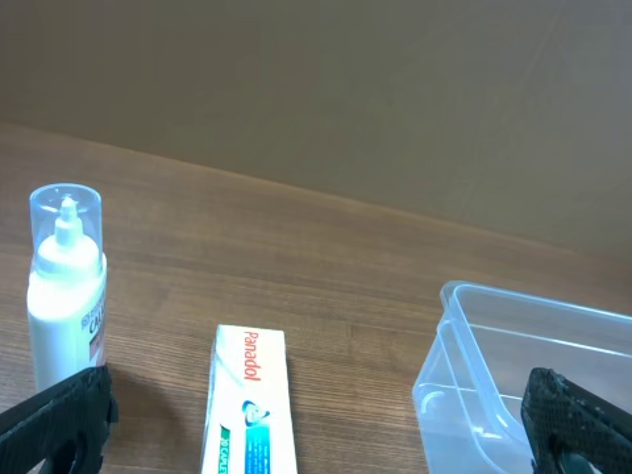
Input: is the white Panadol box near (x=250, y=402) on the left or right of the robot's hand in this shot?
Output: left
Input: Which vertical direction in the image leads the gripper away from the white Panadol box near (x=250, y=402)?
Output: up
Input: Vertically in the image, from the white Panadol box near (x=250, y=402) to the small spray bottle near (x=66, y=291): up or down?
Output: up
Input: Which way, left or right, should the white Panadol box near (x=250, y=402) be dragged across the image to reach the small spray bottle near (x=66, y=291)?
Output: left
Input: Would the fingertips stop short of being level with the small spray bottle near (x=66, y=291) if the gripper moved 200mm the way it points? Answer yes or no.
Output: no
